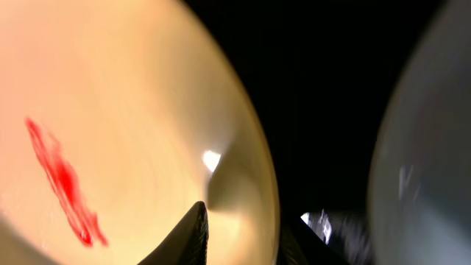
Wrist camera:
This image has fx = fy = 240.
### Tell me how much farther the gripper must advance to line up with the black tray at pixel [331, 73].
Looks like 0.6 cm.

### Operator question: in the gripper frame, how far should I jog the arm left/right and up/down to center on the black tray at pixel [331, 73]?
Go 3.2 cm right and 5.6 cm up.

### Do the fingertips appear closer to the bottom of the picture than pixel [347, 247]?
No.

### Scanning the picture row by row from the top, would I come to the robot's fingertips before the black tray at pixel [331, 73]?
No.

